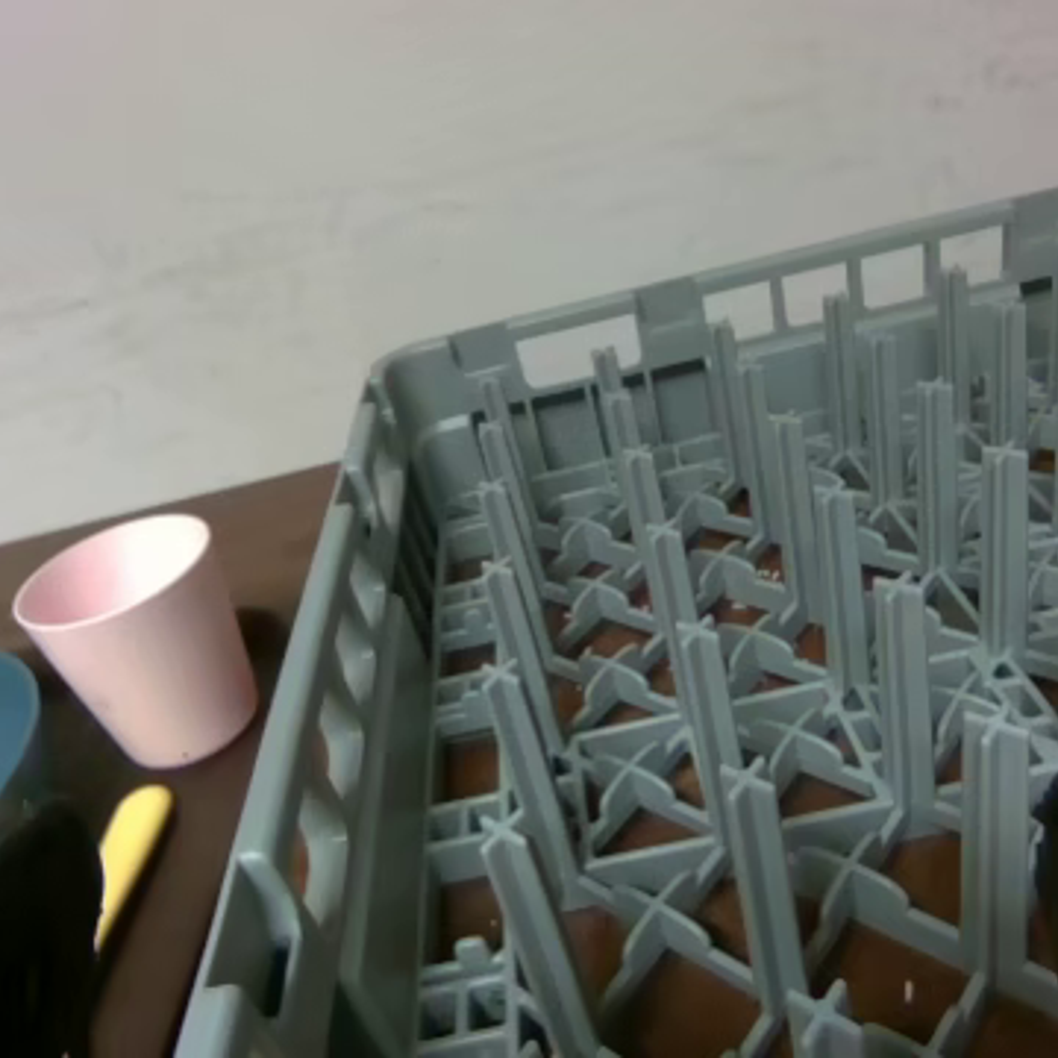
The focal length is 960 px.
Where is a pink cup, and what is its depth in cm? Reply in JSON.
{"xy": [163, 612], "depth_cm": 34.7}
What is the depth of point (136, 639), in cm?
34.6
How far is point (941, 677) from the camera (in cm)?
32.6
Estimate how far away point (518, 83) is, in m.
0.529
